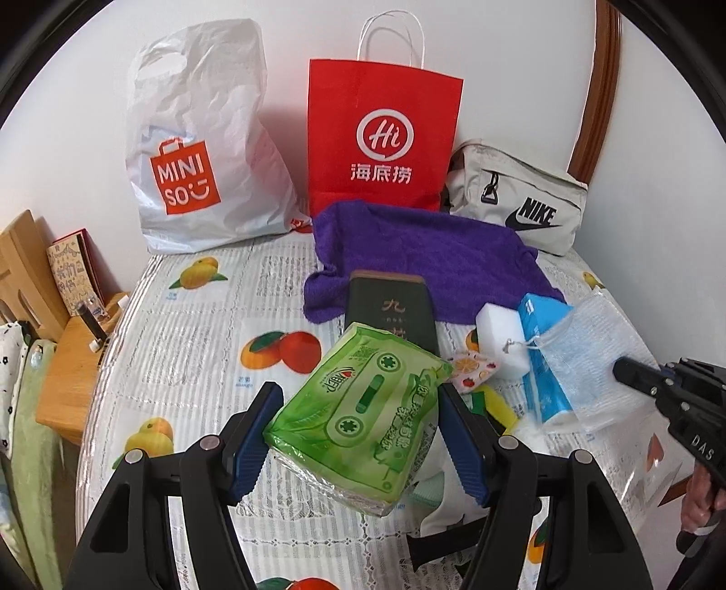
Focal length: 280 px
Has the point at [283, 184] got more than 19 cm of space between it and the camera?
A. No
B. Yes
B. Yes
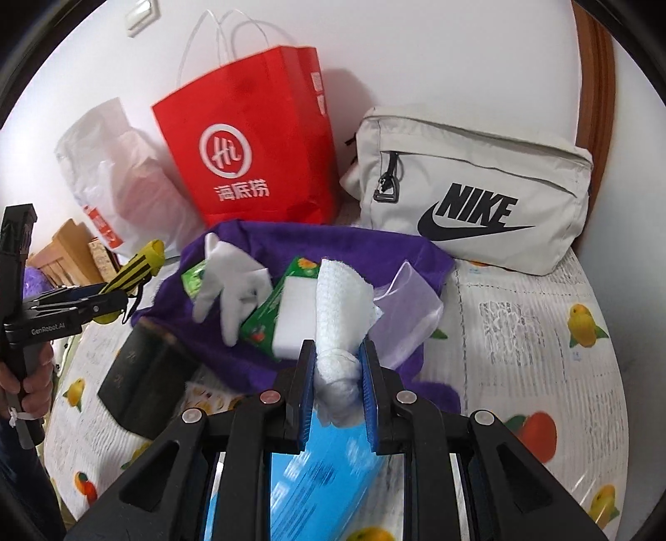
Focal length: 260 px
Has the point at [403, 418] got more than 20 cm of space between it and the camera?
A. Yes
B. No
B. No
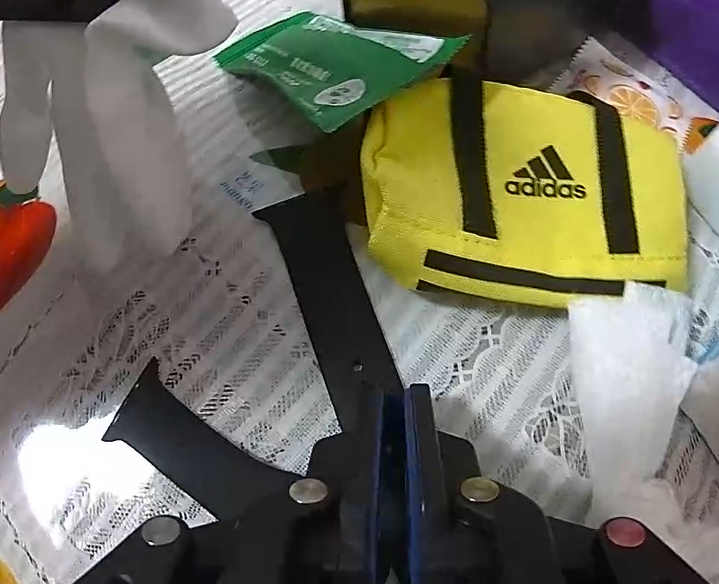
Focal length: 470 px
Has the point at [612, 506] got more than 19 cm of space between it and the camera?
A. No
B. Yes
A. No
